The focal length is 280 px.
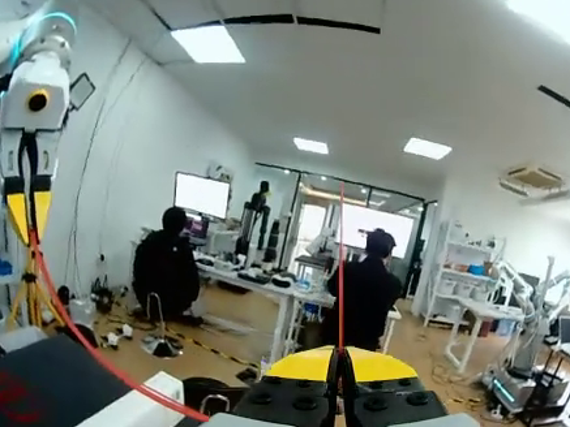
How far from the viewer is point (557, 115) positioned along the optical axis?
1.32 metres

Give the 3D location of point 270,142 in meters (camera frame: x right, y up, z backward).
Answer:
(-0.308, 1.372, -5.231)

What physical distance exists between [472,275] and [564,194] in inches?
81.38

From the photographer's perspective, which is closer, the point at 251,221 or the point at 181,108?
the point at 181,108

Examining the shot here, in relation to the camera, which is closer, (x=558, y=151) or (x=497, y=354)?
(x=558, y=151)

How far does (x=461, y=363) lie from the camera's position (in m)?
2.15

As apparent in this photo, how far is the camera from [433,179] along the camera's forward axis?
14.818 feet

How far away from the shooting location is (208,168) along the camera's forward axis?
176.32 inches

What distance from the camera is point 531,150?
2065 millimetres

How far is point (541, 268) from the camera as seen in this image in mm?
3498

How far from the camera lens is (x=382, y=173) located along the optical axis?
16.332 ft

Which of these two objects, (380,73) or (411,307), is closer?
(380,73)

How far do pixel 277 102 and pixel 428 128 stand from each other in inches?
73.81

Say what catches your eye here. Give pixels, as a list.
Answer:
- tape (339, 276)

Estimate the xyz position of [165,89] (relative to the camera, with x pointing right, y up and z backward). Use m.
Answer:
(-1.535, 1.507, -2.906)

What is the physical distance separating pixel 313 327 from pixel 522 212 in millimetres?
4697

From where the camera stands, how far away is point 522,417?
1.13 metres

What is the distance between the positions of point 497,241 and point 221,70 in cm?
497.5
